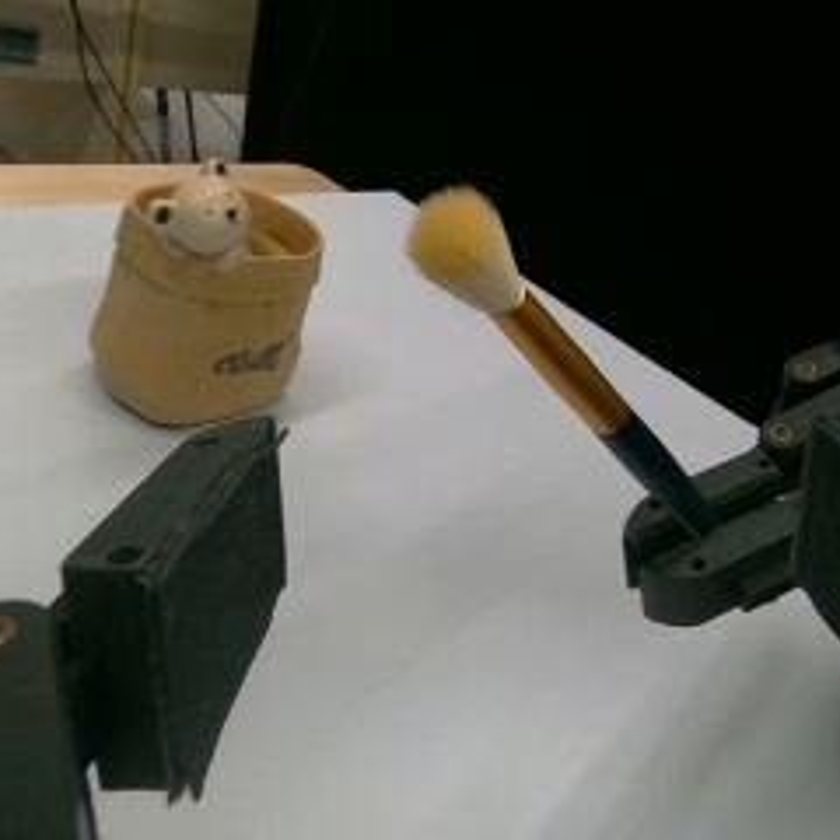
the pouch how wide
Roughly is fine.
Answer: approximately 3 inches
The brush — depth? Roughly is fine.
Answer: approximately 4 inches
Find the real distance, not the image one, between the brush near [544, 344] and the pouch near [208, 316]. Roughly is fine.
Answer: approximately 8 inches
